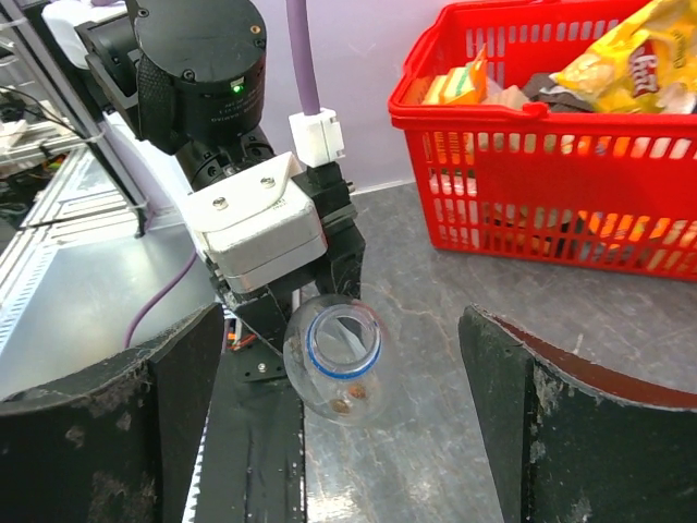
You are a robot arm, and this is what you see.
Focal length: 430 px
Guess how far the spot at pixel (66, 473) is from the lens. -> 0.065 m
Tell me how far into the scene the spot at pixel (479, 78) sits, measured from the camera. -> 0.506 m
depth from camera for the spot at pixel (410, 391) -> 0.484 m
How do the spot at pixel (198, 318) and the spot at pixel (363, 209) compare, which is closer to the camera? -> the spot at pixel (198, 318)
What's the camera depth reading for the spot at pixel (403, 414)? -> 0.467 m
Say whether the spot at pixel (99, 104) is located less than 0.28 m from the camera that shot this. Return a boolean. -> false
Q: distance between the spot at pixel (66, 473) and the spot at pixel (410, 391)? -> 0.449 m
